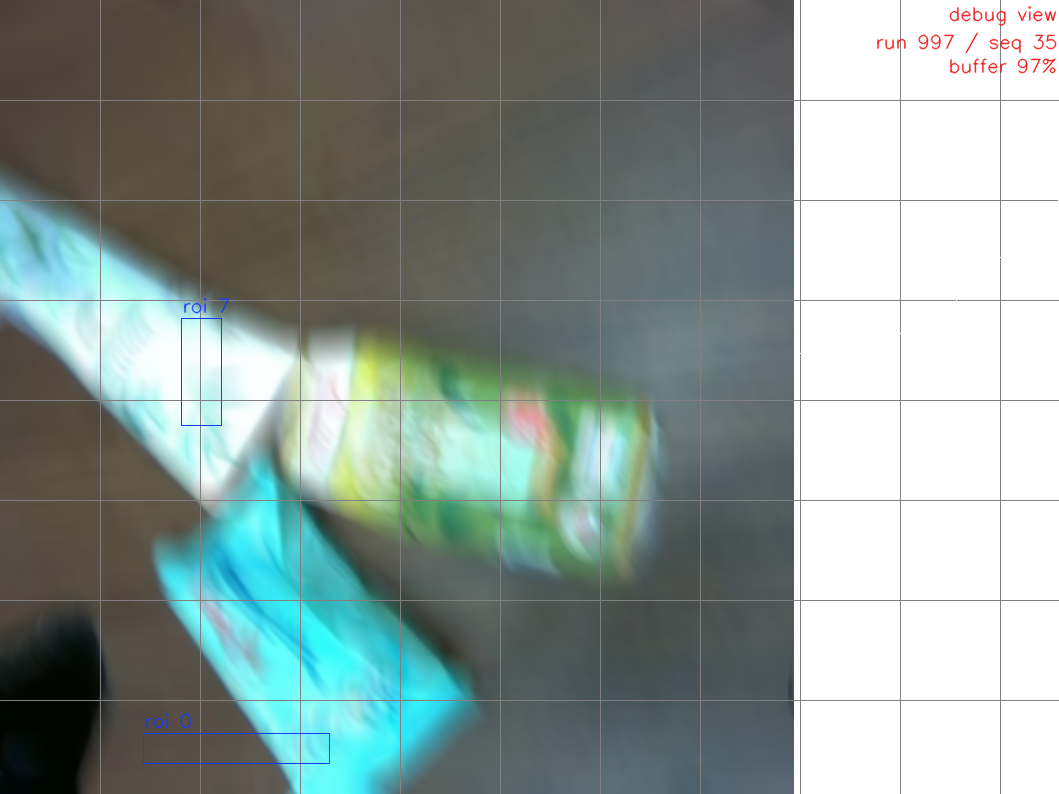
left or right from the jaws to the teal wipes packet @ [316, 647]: left
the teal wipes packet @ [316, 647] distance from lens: 27cm
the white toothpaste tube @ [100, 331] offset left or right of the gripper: 15cm left
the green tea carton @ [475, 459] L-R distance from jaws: 1cm right
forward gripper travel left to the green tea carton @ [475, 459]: 15cm
